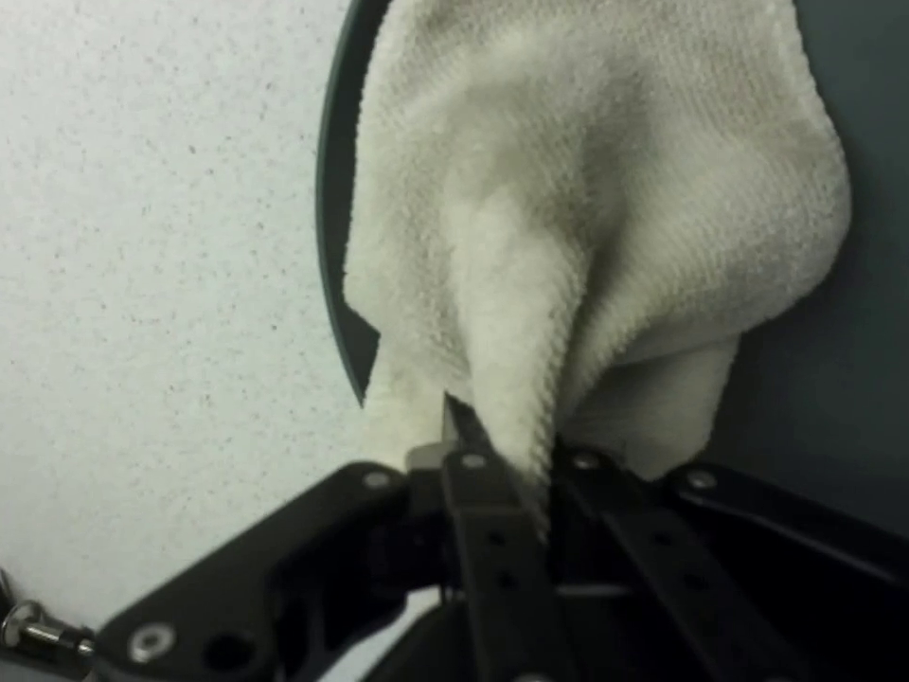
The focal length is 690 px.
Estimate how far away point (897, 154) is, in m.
0.149
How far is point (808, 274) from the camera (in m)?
0.146
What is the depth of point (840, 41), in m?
0.145
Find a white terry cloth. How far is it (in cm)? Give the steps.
Location: (604, 190)
Endpoints: (350, 238), (842, 238)
Apparent size = 842 − 350 = 492 px
Real size ≈ 10.5 cm
Depth = focal length × real size / apparent size = 690 × 10.5 / 492 = 14.7 cm
